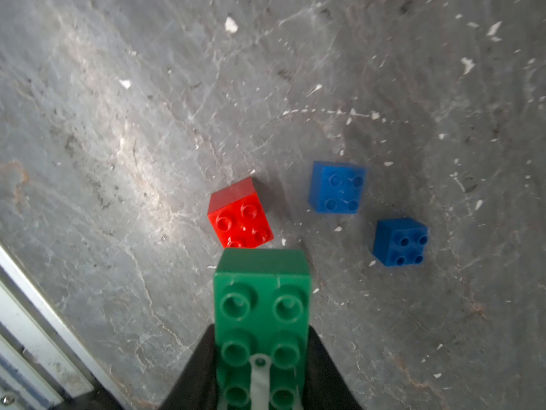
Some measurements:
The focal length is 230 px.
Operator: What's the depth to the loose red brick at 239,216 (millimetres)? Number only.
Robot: 137
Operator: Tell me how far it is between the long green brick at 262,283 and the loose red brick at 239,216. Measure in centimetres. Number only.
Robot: 7.4
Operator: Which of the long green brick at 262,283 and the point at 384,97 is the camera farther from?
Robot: point at 384,97
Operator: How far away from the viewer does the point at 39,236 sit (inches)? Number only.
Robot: 6.1
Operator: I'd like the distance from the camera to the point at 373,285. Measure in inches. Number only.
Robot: 8.8
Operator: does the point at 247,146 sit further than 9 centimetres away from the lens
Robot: yes
